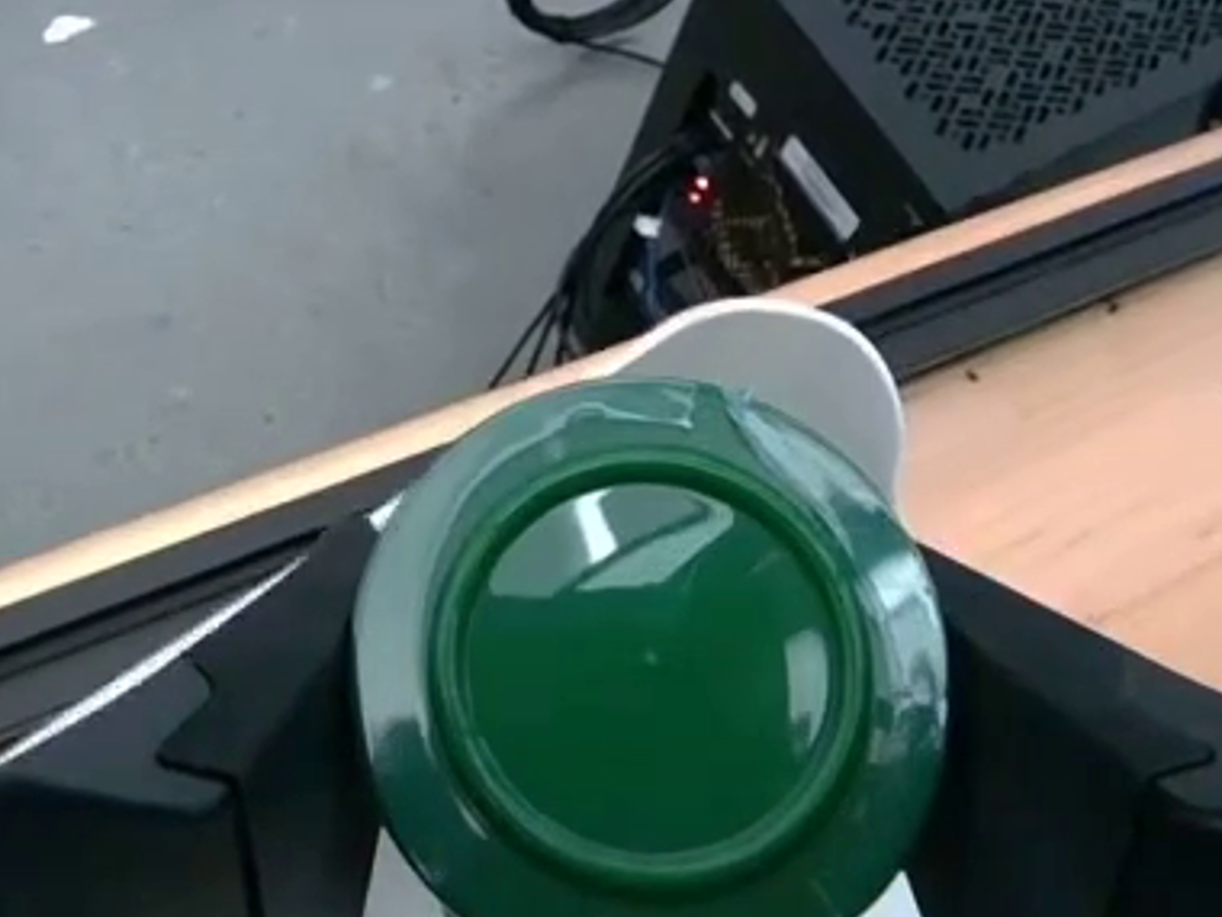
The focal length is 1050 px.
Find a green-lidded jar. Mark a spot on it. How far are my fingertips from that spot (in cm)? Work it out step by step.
Where the fingertips would meet: pixel (606, 582), depth ≈ 11.0 cm
Green-lidded jar: pixel (647, 629), depth ≈ 7.5 cm
Ahead = object depth − fingertip depth = 7.5 − 11.0 = -3.5 cm
Right of the fingertips ≈ 0.0 cm
Down from the fingertips ≈ -0.3 cm
Straight-line distance = √(ahead² + right² + down²) = √((-3.5)² + 0.0² + (-0.3)²) = 3.5 cm
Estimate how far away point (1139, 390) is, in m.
0.244
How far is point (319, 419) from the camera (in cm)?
110.1
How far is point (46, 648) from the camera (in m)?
0.172
